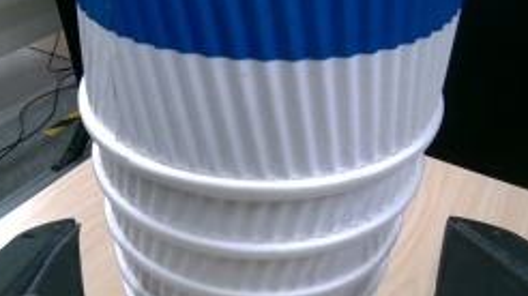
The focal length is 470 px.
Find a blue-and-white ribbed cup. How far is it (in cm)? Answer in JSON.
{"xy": [267, 58], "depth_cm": 5.4}
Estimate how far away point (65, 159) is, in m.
1.58
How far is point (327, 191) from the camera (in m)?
0.07
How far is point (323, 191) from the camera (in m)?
0.07
